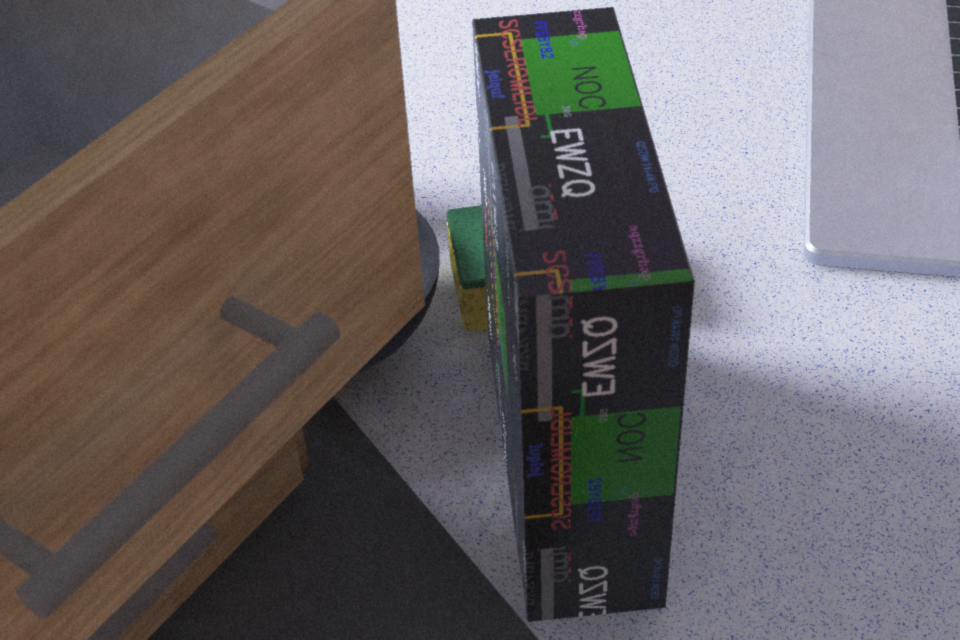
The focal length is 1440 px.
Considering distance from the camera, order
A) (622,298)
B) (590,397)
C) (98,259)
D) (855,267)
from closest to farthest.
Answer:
(98,259)
(622,298)
(590,397)
(855,267)

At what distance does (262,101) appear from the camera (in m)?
0.410

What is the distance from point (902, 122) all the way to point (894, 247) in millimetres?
116

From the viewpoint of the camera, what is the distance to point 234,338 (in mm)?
444

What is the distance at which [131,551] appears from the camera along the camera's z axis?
1.452 feet

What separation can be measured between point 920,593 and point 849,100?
356mm

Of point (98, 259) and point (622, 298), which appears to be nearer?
point (98, 259)

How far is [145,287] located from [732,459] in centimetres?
38.5

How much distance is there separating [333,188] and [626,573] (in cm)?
25.2

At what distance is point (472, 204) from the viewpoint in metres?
0.853

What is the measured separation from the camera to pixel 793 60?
0.943 m

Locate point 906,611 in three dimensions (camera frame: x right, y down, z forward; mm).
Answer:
(190, 130, 641)

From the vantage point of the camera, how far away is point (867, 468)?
70.0cm

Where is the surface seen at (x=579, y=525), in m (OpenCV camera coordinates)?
(0.041, 0.085, 0.598)

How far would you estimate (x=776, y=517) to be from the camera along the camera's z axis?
681 mm

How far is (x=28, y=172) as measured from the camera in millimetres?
605

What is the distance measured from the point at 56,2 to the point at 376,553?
0.940ft

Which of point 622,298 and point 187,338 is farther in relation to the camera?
point 622,298

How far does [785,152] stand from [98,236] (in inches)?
22.91

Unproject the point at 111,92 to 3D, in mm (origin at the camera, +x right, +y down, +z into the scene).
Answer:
(-143, -88, 559)

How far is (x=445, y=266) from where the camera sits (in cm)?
81.5

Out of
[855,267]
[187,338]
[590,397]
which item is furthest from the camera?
[855,267]
